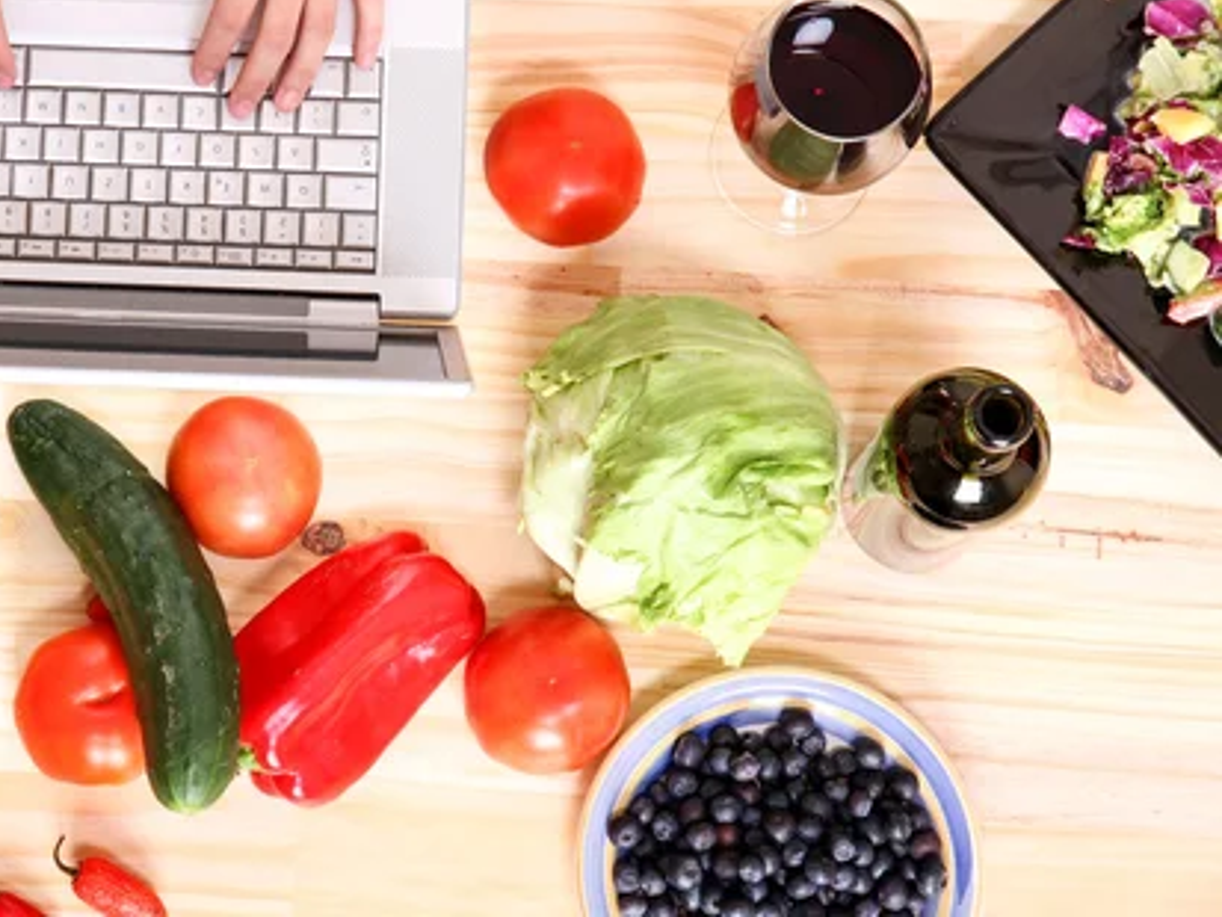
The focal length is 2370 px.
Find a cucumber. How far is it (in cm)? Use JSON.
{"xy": [143, 596], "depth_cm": 113.1}
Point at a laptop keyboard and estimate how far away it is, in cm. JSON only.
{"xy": [99, 164], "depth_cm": 116.1}
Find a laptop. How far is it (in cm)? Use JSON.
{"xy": [93, 149], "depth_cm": 116.1}
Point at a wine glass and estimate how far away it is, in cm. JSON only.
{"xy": [821, 107], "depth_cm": 110.3}
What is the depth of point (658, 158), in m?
1.192
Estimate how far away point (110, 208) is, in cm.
116.1
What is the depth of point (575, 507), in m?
1.117
